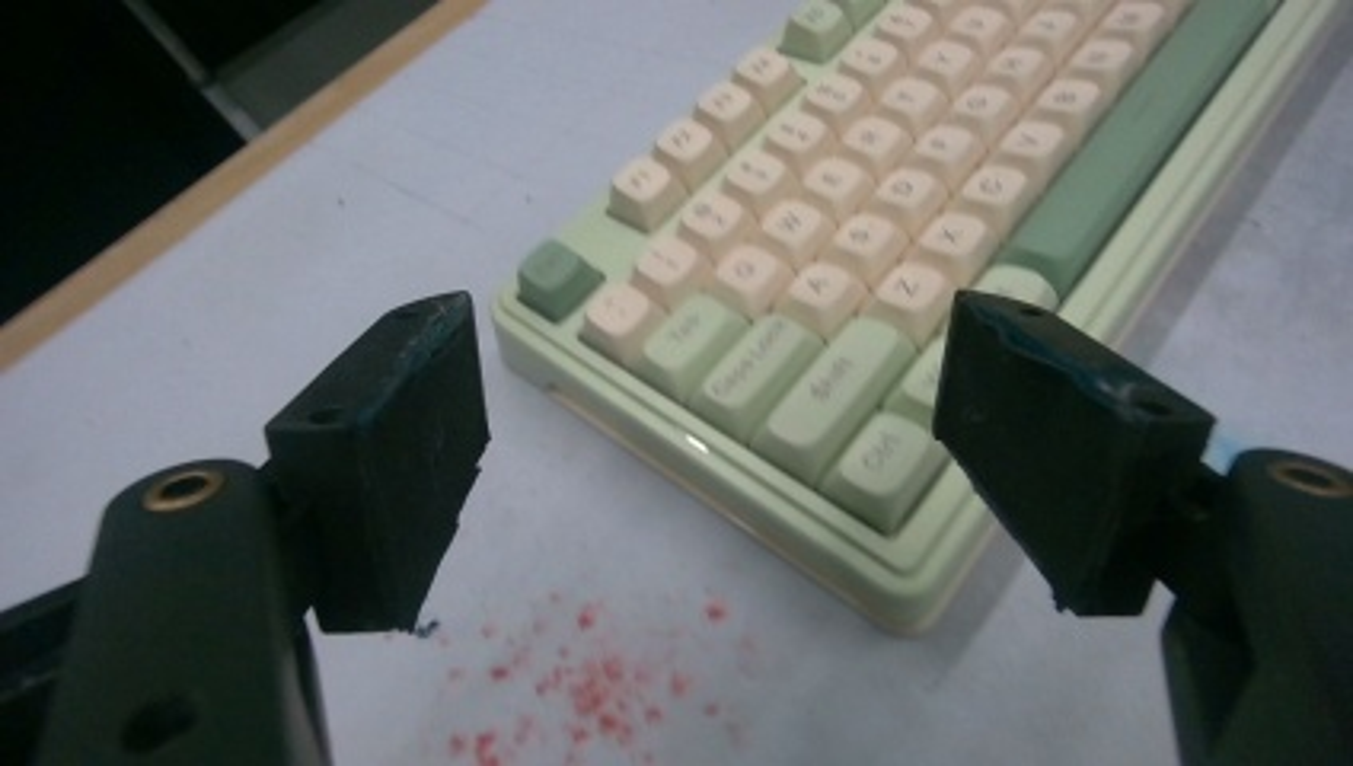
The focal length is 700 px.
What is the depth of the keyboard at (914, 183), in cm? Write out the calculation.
Actual size ≈ 13.6 cm
Endpoints: (732, 62), (1128, 326)
Size in the image = √((1128 - 732)² + (326 - 62)²) = 476 px
Distance from the camera = focal length × actual size / size in the image = 700 × 13.6 / 476 = 20.0 cm
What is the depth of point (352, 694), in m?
0.17
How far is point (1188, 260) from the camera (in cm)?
17.8
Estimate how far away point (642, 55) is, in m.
0.32
